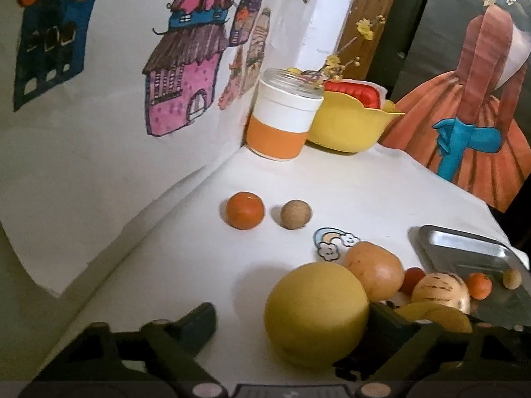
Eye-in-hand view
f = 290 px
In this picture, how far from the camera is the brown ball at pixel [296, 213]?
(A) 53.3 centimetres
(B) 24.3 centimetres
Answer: (B)
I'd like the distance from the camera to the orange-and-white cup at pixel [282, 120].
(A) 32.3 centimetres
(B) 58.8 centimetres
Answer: (A)
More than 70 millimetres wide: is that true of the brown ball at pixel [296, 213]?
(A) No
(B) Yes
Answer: (A)
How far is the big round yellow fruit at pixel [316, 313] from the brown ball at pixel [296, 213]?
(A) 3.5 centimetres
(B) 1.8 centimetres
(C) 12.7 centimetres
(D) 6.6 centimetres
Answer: (C)
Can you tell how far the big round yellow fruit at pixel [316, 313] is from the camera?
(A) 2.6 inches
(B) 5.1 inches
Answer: (B)
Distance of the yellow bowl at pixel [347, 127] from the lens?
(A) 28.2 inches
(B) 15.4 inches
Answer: (B)
